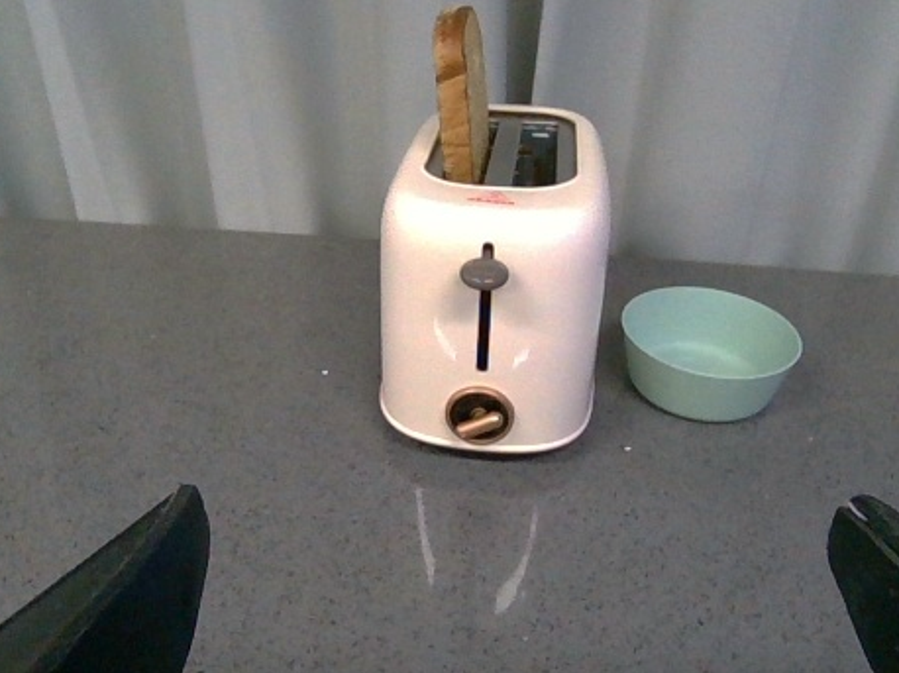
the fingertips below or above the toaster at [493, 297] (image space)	below
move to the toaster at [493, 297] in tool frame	1.8 cm right, then 10.7 cm down, then 28.7 cm forward
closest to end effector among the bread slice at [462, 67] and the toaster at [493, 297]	toaster
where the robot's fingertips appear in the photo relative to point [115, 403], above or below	below
